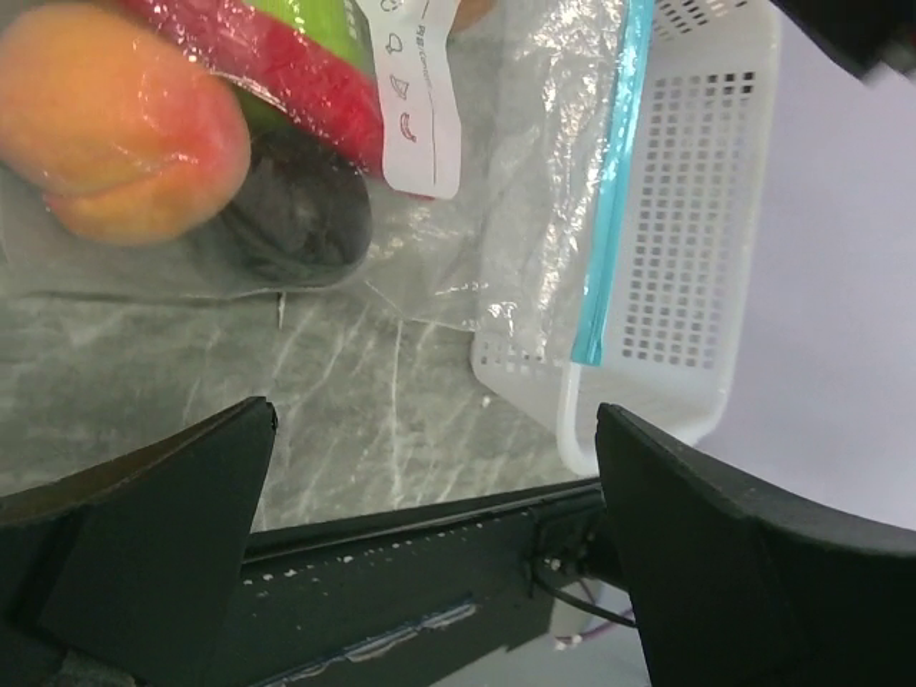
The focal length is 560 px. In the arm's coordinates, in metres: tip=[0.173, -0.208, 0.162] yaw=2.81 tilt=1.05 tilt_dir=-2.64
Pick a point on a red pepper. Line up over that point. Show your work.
Red pepper: pixel (239, 42)
Spot straight below the gripper: (183, 344)
Gap right in the image ≈ -0.009 m, after correcting for the viewing angle (in raw pixels, the point is right of the landing spot)
Gap up in the image ≈ 0.106 m
Image right, in the arm's axes = (cos(yaw), sin(yaw)) = (cos(2.81), sin(2.81)) = (-0.946, 0.326)
Image up, in the arm's axes = (-sin(yaw), cos(yaw)) = (-0.326, -0.946)
Move = gap right · image right + gap up · image up = -0.009 · (-0.946, 0.326) + 0.106 · (-0.326, -0.946) = (-0.026, -0.103) m
Goal = tip + move = (0.173, -0.208) + (-0.026, -0.103) = (0.147, -0.311) m
Length of the move = √((-0.026)² + (-0.103)²) = 0.106 m
Lined up before moving (within 0.02 m)? 0.106 ≥ 0.02, so no
